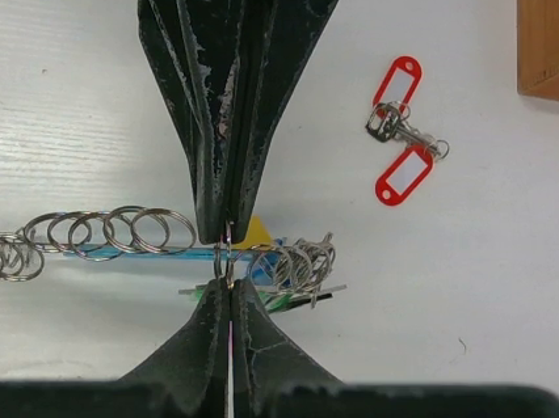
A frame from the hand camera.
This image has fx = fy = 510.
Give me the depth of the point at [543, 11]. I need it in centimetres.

It's 37.4 cm away.

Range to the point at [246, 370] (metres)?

It's about 0.082 m away.

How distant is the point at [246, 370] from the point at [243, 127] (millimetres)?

Roughly 74 mm.

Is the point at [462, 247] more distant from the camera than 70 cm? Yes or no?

no

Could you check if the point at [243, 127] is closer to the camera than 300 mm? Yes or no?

yes

